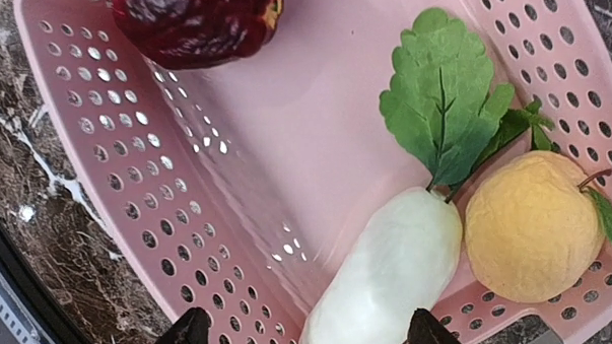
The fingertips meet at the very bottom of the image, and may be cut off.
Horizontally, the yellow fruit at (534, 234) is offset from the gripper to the right.
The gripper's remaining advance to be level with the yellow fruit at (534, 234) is 3.7 cm.
